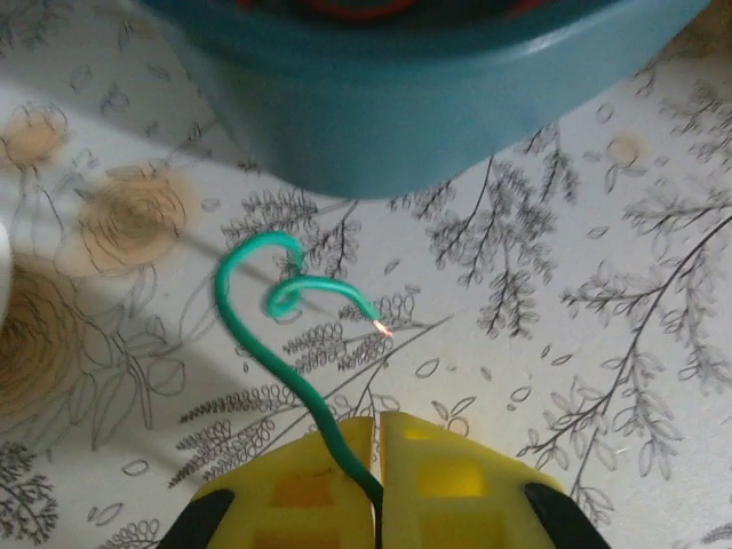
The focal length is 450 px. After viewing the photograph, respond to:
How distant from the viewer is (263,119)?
7.5 centimetres

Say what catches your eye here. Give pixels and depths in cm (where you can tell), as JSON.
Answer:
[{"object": "teal bin", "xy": [435, 126], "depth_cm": 7.5}, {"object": "thin green cable", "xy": [245, 329]}]

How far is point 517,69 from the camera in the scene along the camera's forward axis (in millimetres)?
61

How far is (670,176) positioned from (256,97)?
0.121 meters

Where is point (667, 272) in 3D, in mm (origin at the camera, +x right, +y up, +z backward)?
(81, 1, -120)

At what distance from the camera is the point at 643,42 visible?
0.293ft

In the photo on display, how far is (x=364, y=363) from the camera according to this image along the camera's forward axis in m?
0.109

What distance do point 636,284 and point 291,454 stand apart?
9.9 cm

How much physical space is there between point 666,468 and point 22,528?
0.146 metres

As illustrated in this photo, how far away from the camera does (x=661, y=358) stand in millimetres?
113

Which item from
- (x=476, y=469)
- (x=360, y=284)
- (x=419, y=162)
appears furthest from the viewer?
(x=360, y=284)

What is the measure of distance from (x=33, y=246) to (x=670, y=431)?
0.544 feet

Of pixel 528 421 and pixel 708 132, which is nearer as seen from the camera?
pixel 528 421

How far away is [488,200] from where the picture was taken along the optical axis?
0.403ft

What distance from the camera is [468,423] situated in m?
0.106

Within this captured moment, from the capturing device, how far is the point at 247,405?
4.11 inches

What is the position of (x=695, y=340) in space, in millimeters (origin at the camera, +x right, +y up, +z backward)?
(85, -17, -115)

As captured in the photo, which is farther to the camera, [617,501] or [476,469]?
[617,501]
